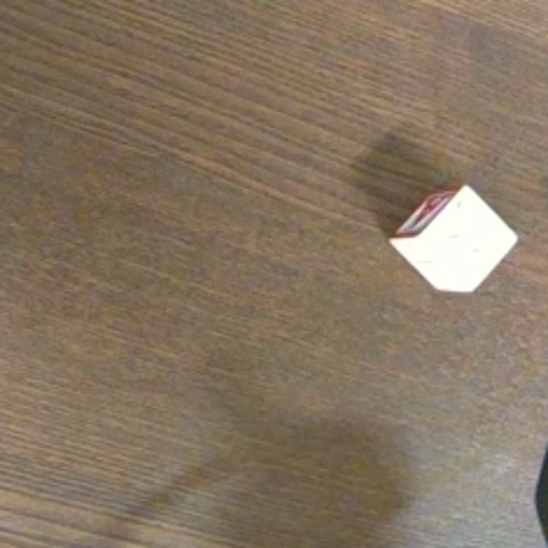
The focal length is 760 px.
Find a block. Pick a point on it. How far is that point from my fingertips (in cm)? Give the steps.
Where the fingertips would meet: at (167, 471), depth ≈ 9.5 cm
Block: at (455, 239), depth ≈ 29.4 cm
Forward = object depth - fingertip depth = 29.4 - 9.5 = 19.9 cm
Right of the fingertips ≈ 11.0 cm
Down from the fingertips ≈ -2.0 cm
Straight-line distance = sqrt(forward^2 + right^2 + down^2) = sqrt(19.9^2 + 11.0^2 + (-2.0)^2) = 22.8 cm
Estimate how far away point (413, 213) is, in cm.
32.3
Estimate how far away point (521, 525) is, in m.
0.32
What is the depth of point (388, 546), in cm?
31.1
